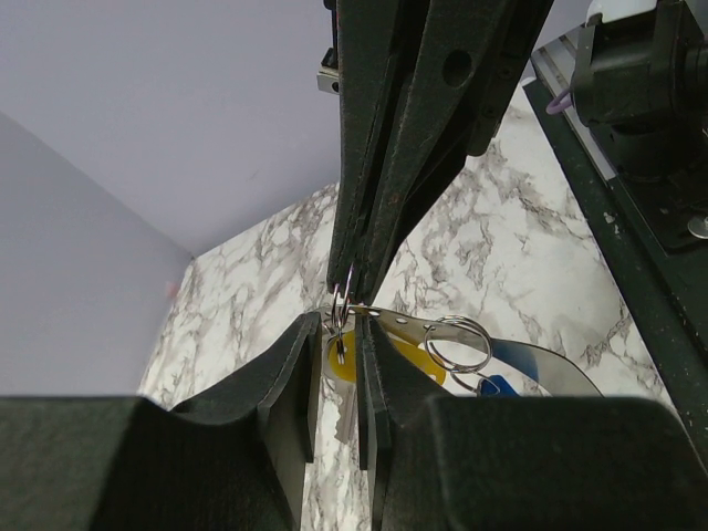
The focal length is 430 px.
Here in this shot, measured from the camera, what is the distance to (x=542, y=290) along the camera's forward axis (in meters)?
0.395

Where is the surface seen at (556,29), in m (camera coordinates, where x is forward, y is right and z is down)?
(0.606, 0.282, -0.341)

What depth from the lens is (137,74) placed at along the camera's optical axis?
2.160 ft

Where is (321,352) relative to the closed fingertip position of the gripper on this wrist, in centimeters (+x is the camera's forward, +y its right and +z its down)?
(0.2, -0.6, 1.0)

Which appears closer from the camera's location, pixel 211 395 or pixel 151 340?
pixel 211 395

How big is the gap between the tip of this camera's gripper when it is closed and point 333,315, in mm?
7

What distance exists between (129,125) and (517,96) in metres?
0.615

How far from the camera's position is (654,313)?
332 millimetres

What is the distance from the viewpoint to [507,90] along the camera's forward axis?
15.2 centimetres

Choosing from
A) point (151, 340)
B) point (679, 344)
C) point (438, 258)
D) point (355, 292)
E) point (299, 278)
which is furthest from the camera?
point (151, 340)

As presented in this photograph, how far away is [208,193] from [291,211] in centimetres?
17.4

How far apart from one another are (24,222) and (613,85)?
795 millimetres

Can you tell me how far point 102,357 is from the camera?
0.700 metres

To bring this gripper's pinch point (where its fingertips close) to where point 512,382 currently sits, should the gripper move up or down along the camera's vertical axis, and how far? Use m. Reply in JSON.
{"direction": "down", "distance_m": 0.074}

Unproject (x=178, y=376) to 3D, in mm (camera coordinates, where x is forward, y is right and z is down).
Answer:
(669, -277, 164)

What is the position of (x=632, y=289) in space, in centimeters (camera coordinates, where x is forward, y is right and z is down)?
(35.4, 22.6, 1.5)

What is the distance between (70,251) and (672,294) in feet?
2.695

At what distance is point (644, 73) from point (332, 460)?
1.339 feet

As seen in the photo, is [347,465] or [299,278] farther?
[299,278]

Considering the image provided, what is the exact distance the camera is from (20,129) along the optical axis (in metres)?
0.716

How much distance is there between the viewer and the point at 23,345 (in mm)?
611

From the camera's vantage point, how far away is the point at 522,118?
1.831 ft

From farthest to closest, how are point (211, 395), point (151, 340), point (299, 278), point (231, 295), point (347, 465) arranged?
point (151, 340) → point (231, 295) → point (299, 278) → point (347, 465) → point (211, 395)

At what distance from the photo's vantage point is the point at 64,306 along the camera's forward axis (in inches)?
26.65

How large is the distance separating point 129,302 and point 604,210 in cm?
75.3

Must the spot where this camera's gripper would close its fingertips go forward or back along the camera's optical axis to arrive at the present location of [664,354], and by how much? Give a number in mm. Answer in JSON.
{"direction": "forward", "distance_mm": 163}
